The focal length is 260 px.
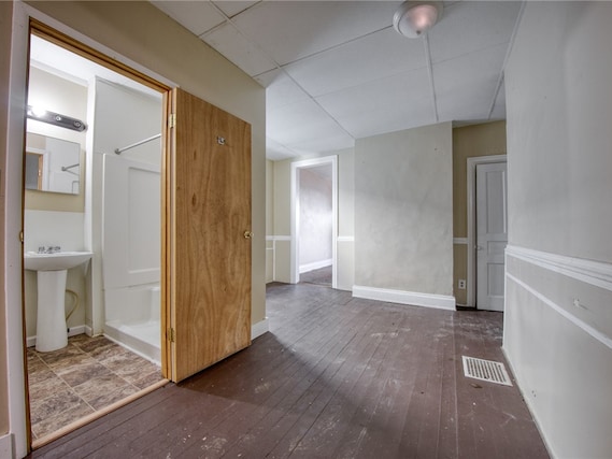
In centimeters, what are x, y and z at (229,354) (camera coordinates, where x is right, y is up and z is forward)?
(-60, -99, 204)

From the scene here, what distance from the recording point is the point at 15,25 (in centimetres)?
112

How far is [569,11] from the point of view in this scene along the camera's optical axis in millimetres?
1003

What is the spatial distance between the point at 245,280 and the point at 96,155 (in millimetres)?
1870

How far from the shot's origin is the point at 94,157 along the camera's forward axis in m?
2.47

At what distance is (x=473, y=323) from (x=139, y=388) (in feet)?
10.1

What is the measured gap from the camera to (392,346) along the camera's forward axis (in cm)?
219

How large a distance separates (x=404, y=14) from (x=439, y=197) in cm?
222

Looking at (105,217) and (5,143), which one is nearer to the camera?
(5,143)

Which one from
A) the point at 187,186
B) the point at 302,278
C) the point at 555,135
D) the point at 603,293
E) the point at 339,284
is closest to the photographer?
the point at 603,293

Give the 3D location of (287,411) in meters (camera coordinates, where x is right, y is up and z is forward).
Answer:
(-0.10, -1.01, 1.42)

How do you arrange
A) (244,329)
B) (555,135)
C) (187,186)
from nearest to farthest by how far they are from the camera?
(555,135), (187,186), (244,329)

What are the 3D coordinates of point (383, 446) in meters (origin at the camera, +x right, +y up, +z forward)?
(0.36, -1.01, 1.17)

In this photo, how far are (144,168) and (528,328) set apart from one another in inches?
137

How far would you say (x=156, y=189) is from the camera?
112 inches

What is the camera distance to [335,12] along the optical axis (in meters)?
1.61

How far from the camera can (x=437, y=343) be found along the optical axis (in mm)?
2236

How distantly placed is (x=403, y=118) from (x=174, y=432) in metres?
3.56

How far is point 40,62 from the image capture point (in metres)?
2.26

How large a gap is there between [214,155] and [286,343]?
168 cm

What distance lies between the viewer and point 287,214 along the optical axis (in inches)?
197

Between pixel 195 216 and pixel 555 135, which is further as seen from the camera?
pixel 195 216
